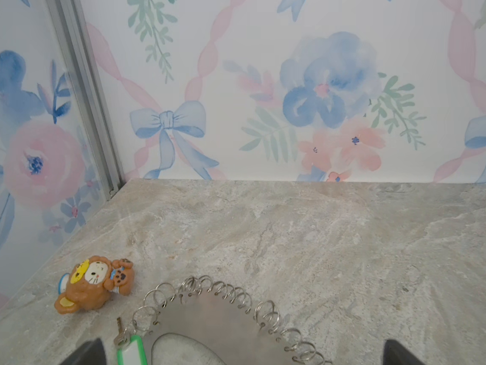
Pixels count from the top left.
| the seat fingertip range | not in this picture |
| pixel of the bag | not visible |
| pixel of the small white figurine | not found |
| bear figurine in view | yes |
